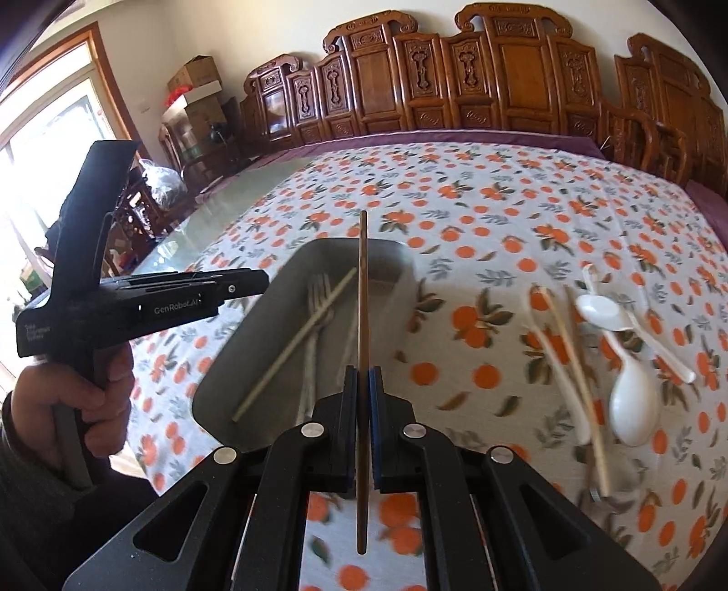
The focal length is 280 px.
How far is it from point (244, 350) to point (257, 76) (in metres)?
1.940

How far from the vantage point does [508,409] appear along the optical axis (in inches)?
6.73

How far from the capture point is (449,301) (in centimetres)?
25.2

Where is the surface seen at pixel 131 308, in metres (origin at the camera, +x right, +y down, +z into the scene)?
(-0.104, 0.001, 0.095)

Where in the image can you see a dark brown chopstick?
(362, 291)

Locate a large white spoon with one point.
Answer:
[632,400]

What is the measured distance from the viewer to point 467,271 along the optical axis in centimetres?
27.1

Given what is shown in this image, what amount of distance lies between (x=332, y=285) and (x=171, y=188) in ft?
6.009

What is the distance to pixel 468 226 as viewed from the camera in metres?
0.319

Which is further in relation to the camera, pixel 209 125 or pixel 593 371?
pixel 209 125

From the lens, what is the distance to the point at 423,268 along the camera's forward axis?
29.0cm

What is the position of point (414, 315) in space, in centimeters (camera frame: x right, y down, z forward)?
(4.7, 0.8, 25.1)

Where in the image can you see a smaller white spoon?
(605, 313)

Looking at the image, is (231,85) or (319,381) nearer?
(319,381)

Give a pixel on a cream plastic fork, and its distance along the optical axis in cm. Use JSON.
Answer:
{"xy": [552, 358], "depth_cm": 17.7}

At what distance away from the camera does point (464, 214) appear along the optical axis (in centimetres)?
34.0

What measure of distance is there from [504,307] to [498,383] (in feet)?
0.250

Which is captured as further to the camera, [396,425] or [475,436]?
[475,436]

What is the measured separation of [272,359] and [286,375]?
0.090 ft

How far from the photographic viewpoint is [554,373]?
172 millimetres

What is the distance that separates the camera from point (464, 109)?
94.1cm
